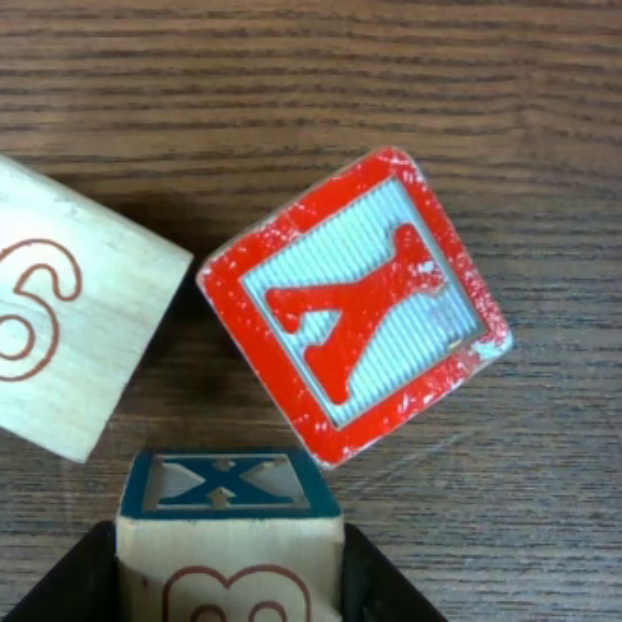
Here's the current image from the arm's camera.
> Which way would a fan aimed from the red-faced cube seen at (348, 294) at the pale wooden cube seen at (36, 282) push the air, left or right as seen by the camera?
left
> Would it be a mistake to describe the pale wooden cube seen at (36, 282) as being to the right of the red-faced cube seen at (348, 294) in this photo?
yes
